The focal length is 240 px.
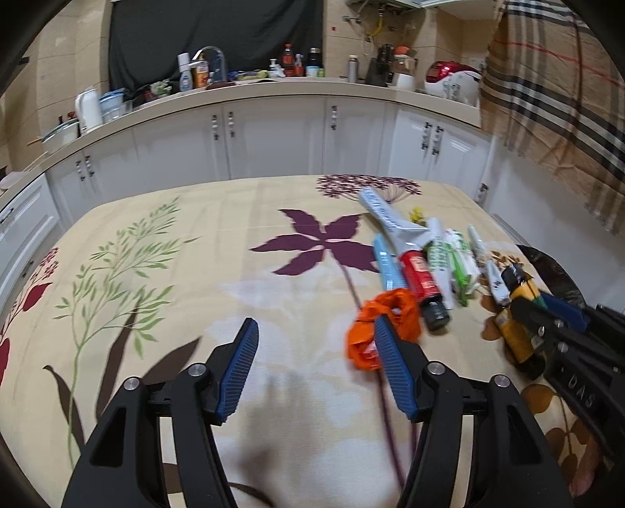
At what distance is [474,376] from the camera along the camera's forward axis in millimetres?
130

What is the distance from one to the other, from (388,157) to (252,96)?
71.8 cm

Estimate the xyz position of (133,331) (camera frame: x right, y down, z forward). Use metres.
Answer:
(-0.150, 0.057, 0.149)

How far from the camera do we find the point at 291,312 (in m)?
0.176

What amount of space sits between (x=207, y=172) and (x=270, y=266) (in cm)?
95.5

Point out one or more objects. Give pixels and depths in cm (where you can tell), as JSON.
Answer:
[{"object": "black cap", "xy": [435, 315], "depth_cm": 15.6}, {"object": "light blue sachet", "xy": [385, 266], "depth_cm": 19.9}, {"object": "flowered tablecloth", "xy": [195, 273], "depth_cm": 20.2}, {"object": "crumpled orange wrapper", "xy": [402, 308], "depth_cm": 13.9}, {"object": "white wrapper", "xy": [385, 213], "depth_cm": 24.0}, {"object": "checked cloth", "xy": [554, 97]}]

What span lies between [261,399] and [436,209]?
31.1 centimetres

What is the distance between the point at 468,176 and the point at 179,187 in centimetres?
80.4

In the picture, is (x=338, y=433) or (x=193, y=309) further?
(x=193, y=309)

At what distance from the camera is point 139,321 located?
0.515 feet

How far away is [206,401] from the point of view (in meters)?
0.063

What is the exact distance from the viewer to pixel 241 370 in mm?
87

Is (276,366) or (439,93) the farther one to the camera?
(439,93)

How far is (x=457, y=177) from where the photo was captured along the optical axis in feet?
2.252

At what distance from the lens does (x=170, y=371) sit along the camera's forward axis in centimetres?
13.0

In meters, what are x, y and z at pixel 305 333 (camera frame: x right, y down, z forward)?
(-0.007, 0.050, 0.163)

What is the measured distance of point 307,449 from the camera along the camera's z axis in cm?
10.3

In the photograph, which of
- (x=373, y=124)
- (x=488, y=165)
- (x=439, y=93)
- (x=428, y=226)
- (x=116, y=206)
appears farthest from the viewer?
(x=373, y=124)
